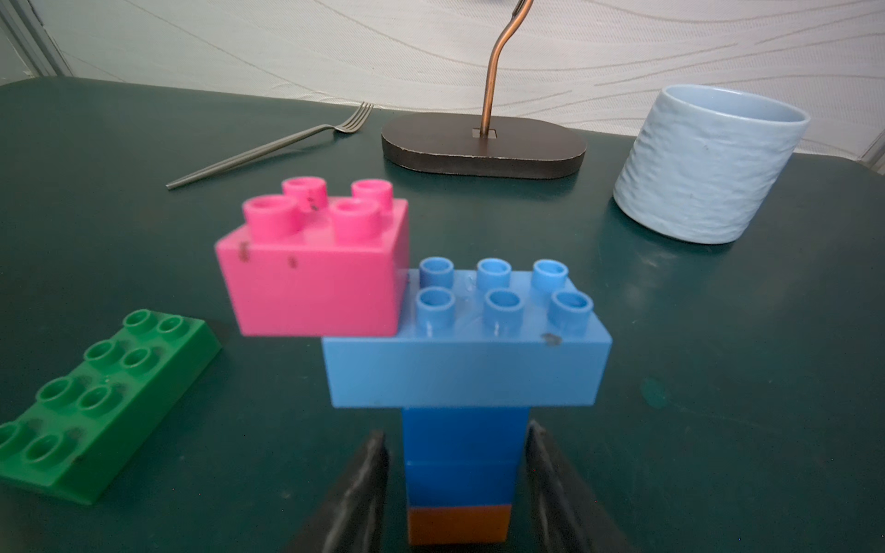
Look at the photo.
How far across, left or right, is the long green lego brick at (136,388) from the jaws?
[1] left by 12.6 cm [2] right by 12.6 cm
[1]
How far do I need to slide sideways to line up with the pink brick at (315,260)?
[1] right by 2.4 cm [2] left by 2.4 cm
[2]
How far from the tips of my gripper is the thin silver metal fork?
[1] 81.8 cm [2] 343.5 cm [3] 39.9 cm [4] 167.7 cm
[3]
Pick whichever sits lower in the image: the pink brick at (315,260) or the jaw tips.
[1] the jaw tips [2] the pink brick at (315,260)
[1]
